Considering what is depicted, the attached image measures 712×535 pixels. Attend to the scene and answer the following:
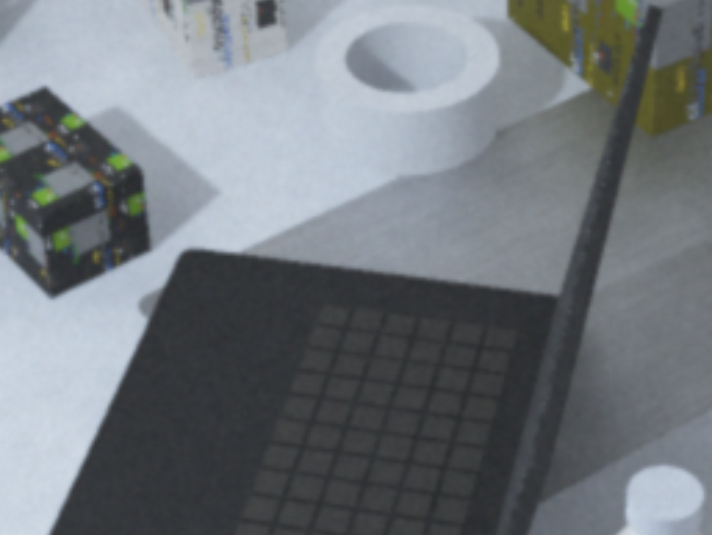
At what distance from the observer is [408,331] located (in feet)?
4.343

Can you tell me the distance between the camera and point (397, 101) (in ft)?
4.691

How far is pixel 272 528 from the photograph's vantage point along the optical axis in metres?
1.215

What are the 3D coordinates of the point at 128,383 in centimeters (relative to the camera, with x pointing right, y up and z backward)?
(-12.3, -6.3, -130.0)

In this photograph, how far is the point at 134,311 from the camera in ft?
4.479

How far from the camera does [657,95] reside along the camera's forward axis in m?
1.453

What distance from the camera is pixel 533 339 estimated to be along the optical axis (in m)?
1.317

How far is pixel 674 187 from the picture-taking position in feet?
4.707

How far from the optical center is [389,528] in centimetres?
121.2

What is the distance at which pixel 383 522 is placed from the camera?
3.982 feet
